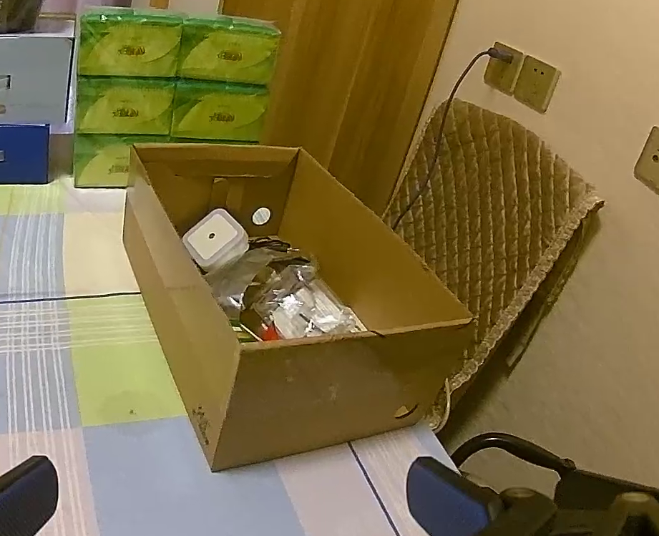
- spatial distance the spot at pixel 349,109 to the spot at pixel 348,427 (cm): 79.8
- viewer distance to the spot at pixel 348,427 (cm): 43.0
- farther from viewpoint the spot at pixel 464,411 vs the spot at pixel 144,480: spot at pixel 464,411
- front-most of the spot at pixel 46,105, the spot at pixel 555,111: spot at pixel 46,105
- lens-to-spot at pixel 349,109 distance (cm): 108.1
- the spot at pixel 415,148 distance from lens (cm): 118.9
